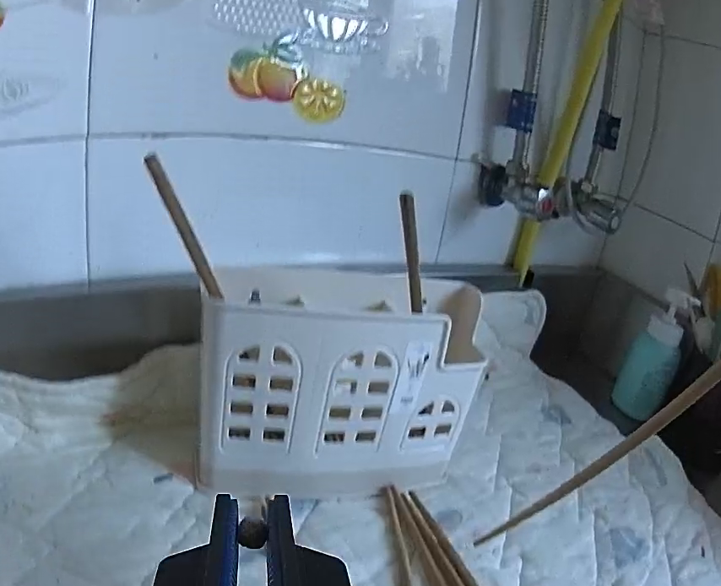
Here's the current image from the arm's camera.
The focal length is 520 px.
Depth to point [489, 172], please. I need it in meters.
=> The camera is 0.511 m from point [489, 172].
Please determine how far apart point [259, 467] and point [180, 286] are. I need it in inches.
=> roughly 5.7 in
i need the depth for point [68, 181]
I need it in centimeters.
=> I'd say 31.3 cm.
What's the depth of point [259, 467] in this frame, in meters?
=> I'd estimate 0.322 m.
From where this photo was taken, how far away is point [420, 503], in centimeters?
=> 35.1 cm or so.
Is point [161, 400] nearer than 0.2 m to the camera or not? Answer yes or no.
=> no
